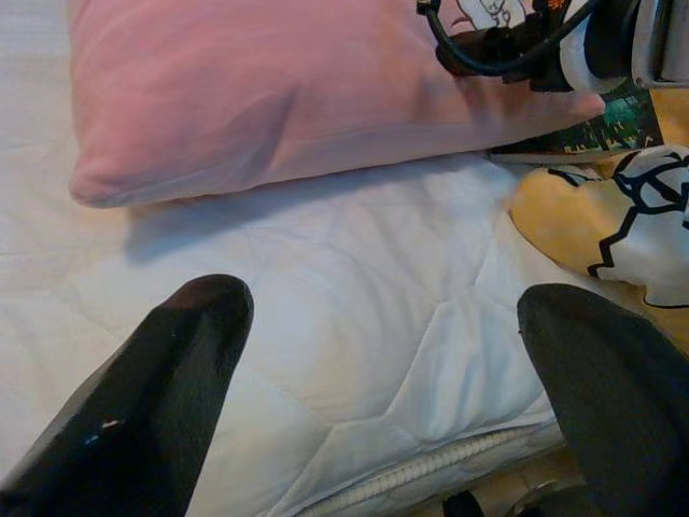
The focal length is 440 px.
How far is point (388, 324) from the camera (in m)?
0.307
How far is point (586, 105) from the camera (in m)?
0.376
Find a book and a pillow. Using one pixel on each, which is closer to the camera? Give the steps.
Book: at (628, 126), depth ≈ 39.8 cm
Pillow: at (205, 96), depth ≈ 25.6 cm
Comparison: 25.6 < 39.8
Answer: pillow
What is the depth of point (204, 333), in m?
0.074
